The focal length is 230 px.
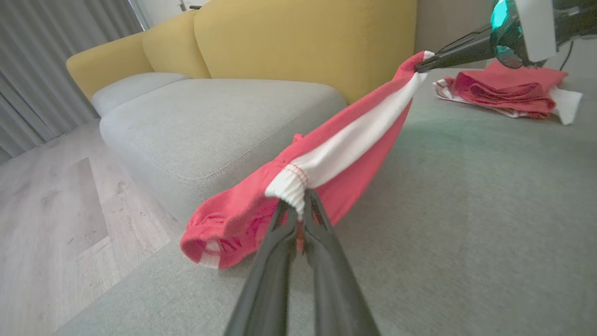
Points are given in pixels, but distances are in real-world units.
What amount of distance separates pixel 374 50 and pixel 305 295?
693 mm

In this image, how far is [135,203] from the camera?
40.44 inches

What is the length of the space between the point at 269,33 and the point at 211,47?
0.53 m

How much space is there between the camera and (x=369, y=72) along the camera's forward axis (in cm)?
68.5

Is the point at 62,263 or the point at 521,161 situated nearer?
the point at 521,161

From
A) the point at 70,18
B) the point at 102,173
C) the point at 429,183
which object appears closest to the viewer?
the point at 429,183

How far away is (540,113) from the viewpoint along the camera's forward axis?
0.29 meters

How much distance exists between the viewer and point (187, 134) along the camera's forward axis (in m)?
0.58

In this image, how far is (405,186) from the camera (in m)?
0.25

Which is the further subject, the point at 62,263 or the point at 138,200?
the point at 138,200

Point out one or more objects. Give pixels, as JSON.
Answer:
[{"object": "garment", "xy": [345, 140]}]

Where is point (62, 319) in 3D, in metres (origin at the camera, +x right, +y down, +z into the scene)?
(-0.705, 0.422, 0.634)

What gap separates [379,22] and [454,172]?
1.829 feet

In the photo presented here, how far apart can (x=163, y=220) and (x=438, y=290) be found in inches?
38.04

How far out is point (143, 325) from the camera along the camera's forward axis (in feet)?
0.66

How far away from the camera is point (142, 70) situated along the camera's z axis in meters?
2.09

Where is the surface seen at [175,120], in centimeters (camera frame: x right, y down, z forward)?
(-37.4, -17.7, 68.6)

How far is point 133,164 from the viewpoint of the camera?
0.71 meters
